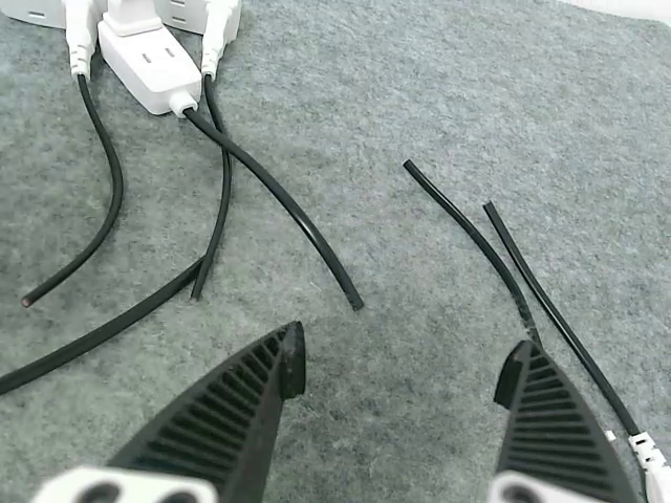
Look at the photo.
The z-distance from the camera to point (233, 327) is 18.3 cm.
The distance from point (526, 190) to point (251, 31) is 17.6 cm.
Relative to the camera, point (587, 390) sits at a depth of 21.3 cm.
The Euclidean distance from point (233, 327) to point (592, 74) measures 30.7 cm.
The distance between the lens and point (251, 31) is 26.5 cm.
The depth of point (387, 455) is 17.6 cm.
